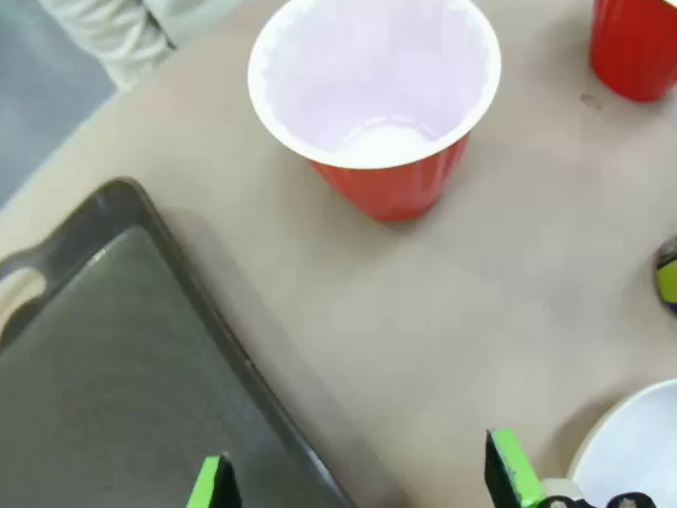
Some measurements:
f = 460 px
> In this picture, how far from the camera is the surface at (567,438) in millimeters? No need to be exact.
approx. 206 mm
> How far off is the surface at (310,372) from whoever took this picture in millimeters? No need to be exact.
approx. 235 mm
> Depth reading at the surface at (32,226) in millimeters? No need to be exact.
approx. 269 mm
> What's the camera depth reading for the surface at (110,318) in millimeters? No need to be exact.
approx. 245 mm
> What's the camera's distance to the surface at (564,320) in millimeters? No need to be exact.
approx. 221 mm
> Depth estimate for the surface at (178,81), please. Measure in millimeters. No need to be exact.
approx. 287 mm
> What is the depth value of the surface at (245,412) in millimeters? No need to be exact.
approx. 229 mm
